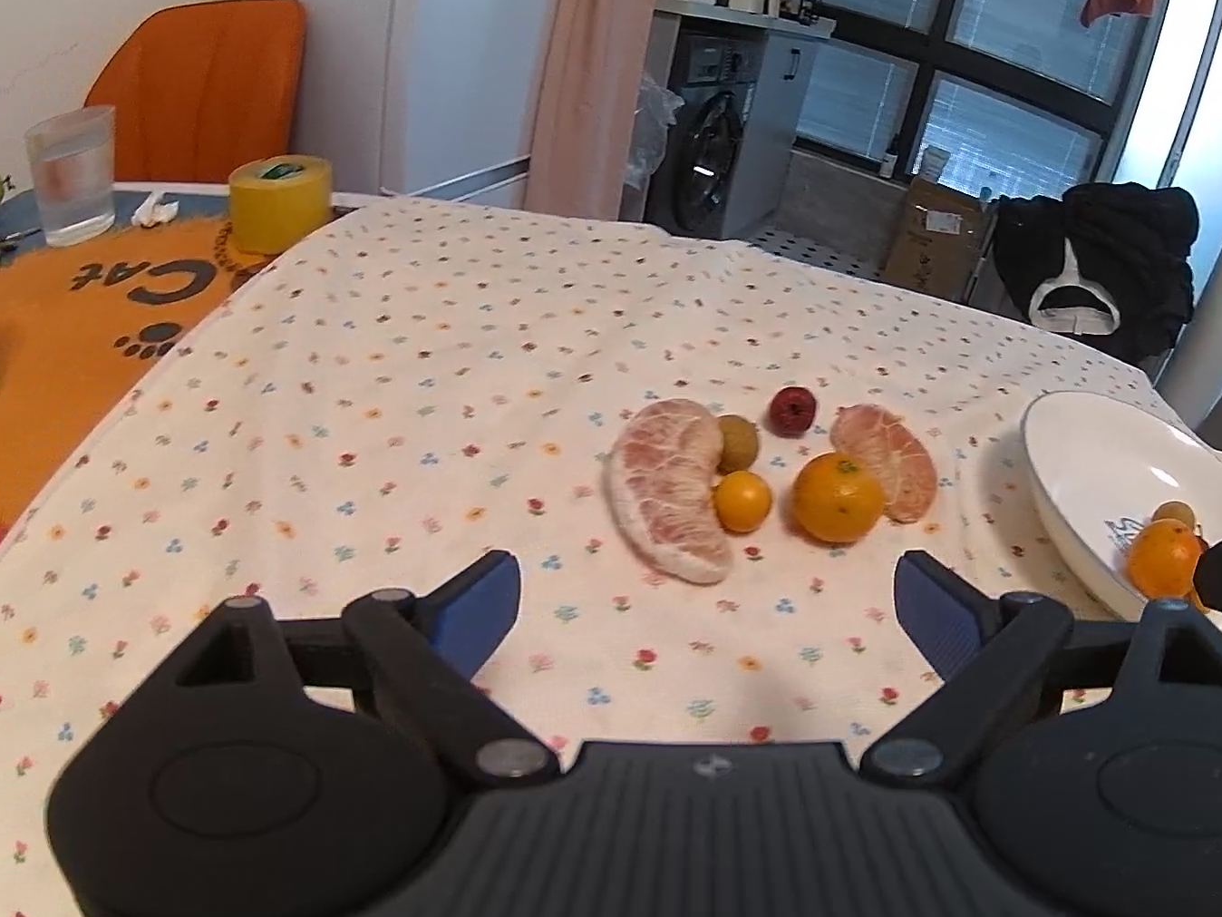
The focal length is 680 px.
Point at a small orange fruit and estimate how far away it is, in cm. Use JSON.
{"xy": [835, 496], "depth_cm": 26.7}
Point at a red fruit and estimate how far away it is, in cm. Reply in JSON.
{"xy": [795, 405], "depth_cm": 33.3}
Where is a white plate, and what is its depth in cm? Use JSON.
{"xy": [1107, 463], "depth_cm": 36.0}
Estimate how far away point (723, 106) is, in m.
1.802
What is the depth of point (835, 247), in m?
2.798
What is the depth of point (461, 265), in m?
0.415
